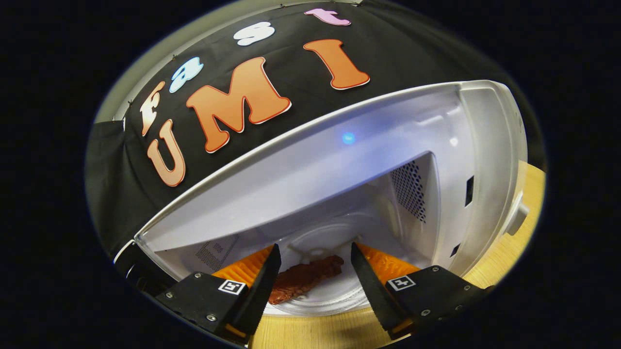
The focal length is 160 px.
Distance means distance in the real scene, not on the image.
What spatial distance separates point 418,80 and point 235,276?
0.86 meters

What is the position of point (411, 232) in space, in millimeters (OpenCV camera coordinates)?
(110, 68, 136)

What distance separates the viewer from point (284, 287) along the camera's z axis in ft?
0.57

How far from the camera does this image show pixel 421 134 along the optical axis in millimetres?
61

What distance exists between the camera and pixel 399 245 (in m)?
0.19

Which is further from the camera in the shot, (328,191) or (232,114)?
(232,114)

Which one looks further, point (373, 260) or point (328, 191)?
point (373, 260)

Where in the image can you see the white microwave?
(484, 160)

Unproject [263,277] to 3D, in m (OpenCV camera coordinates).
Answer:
(-0.035, 0.082, 0.087)

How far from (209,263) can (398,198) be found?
289 mm

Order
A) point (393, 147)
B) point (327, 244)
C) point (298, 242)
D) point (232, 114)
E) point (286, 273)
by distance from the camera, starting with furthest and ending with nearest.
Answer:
point (232, 114)
point (298, 242)
point (327, 244)
point (286, 273)
point (393, 147)

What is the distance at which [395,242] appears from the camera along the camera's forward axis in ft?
0.67

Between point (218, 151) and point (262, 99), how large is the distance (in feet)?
0.86

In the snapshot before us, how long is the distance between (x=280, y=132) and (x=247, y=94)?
0.20m

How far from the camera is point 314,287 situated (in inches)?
7.12

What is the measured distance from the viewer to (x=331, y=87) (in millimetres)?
440

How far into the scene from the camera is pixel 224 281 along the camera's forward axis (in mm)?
63

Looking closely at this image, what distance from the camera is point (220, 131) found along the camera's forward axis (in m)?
0.45
